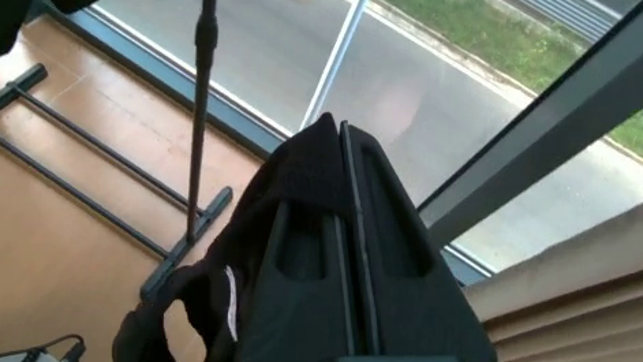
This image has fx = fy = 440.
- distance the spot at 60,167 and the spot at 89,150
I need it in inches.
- about 3.2 inches
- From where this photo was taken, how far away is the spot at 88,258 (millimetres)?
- about 1015 millimetres
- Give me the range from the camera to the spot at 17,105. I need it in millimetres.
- about 1136 millimetres
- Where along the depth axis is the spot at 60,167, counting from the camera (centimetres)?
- about 109.3 centimetres
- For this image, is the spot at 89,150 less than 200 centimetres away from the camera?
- yes
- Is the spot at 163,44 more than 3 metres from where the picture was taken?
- no
